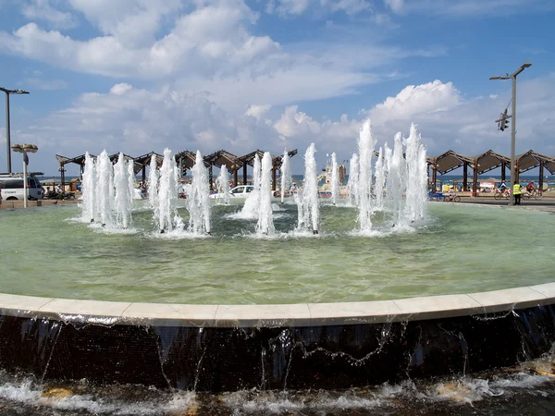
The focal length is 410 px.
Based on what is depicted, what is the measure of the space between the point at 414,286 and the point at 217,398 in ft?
11.2

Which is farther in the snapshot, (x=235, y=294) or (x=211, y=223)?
(x=211, y=223)

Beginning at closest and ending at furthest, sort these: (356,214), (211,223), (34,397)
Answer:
1. (34,397)
2. (211,223)
3. (356,214)

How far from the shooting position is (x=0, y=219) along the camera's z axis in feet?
48.2

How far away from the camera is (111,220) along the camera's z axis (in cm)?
1456

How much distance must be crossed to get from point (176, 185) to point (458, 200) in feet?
73.6

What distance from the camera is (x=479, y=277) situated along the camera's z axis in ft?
20.7

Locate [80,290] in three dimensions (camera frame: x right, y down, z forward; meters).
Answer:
(-2.72, 1.15, 5.71)

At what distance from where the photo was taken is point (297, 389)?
3.77 m

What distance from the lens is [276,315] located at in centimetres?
375

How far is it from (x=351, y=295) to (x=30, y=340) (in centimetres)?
367

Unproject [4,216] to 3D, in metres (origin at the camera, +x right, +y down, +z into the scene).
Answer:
(-10.34, 0.33, 15.62)

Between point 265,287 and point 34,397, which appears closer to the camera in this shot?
point 34,397

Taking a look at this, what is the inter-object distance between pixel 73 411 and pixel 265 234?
8353mm

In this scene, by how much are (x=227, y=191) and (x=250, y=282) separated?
23.0m

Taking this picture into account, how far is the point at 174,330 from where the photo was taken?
3.73 metres

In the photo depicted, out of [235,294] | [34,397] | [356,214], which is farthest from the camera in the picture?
[356,214]

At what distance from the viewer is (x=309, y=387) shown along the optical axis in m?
3.76

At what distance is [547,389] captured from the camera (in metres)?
3.67

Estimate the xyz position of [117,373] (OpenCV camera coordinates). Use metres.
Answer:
(-1.48, 1.53, 3.79)

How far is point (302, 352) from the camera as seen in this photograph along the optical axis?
3764mm

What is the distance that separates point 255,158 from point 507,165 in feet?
74.3

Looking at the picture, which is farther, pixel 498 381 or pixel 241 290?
pixel 241 290
